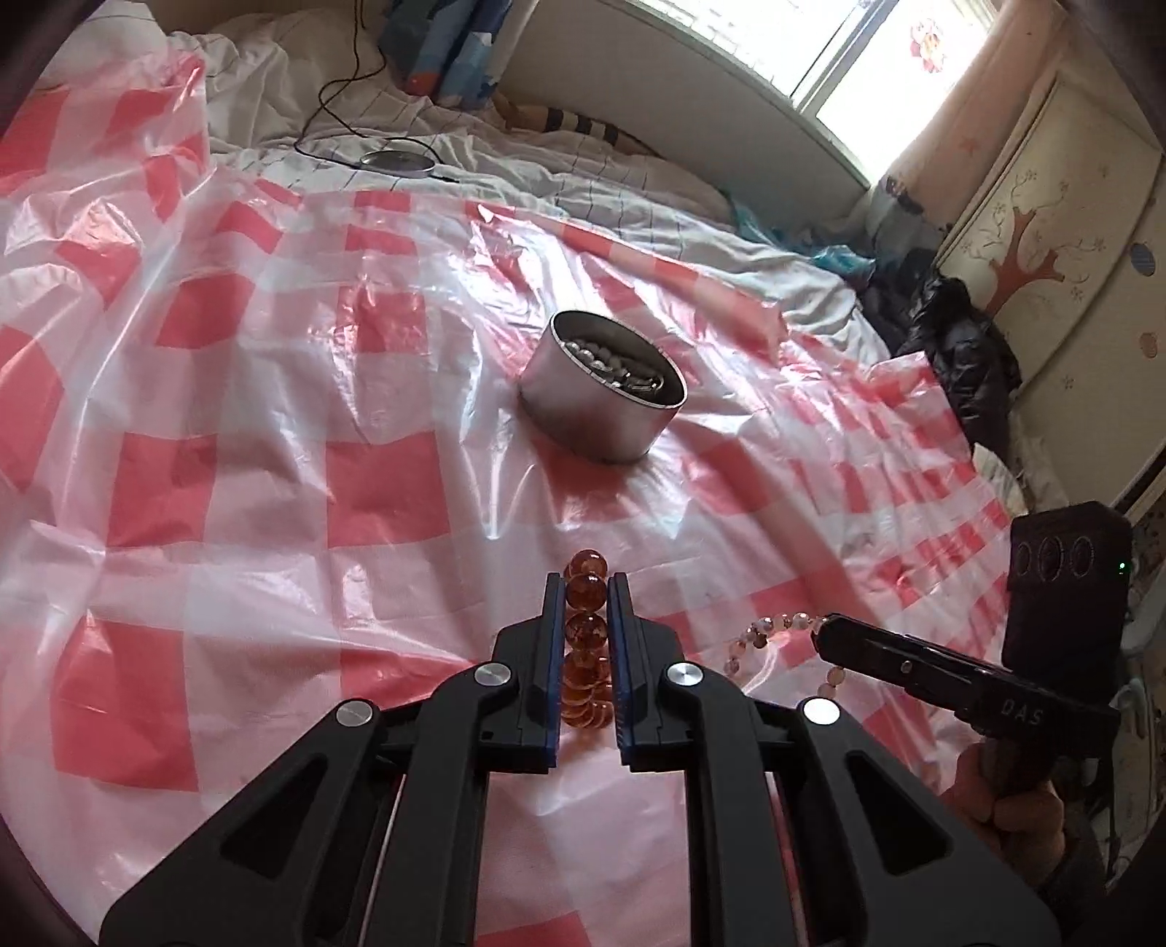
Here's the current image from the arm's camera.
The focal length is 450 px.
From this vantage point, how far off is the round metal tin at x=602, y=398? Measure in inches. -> 9.4 in
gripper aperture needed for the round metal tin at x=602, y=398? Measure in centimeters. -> 8.9 cm
